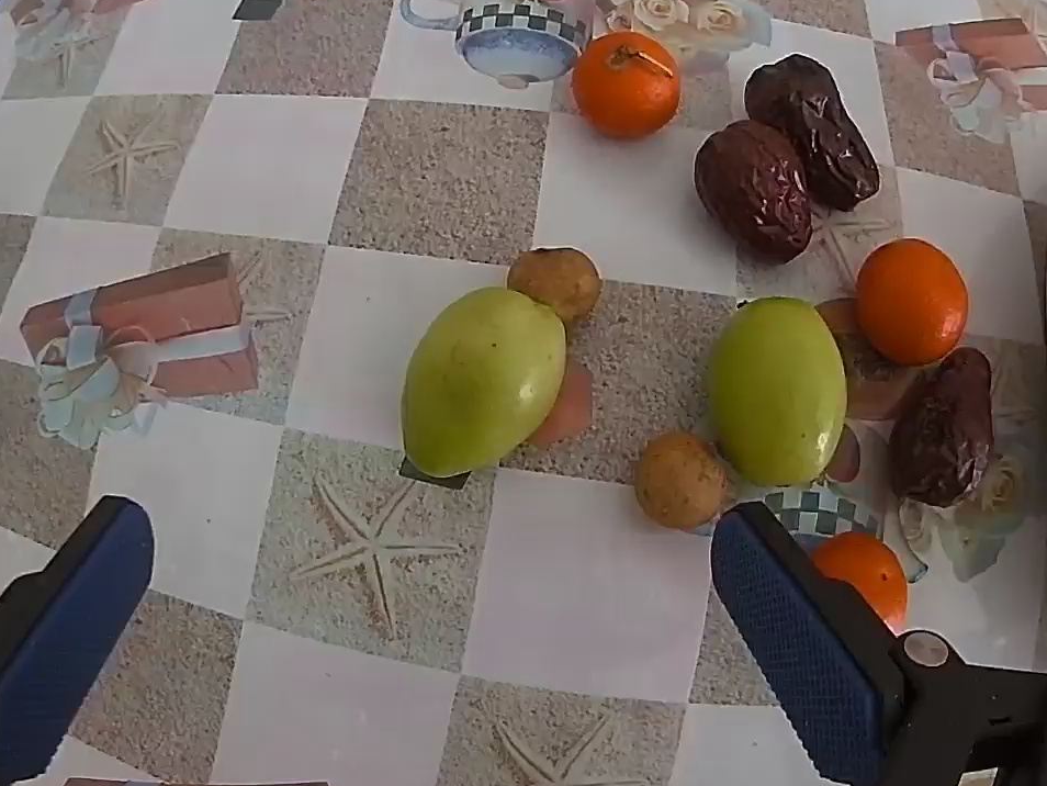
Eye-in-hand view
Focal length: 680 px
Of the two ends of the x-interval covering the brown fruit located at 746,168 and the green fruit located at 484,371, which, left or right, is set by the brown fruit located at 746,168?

Right.

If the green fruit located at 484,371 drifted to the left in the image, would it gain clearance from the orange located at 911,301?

Yes.

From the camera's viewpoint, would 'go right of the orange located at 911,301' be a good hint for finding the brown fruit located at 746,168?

No.

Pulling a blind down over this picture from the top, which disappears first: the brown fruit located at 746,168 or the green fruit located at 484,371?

The brown fruit.

